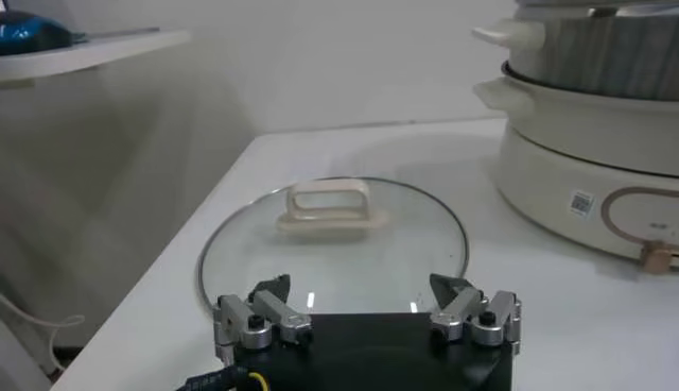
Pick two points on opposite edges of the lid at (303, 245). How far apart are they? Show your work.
Real span ≈ 28.8 cm
Endpoints: (206, 245), (467, 245)
Span in pixels = 467 - 206 = 261 px
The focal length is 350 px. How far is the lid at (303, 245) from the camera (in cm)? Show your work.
Distance = focal length · real span / span in pixels = 350 · 28.8 / 261 = 38.6 cm
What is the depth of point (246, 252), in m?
0.381
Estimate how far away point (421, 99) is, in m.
0.678
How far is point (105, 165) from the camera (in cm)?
78.5
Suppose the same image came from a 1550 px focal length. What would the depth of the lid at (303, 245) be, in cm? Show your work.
Distance = focal length · real span / span in pixels = 1550 · 28.8 / 261 = 171.0 cm
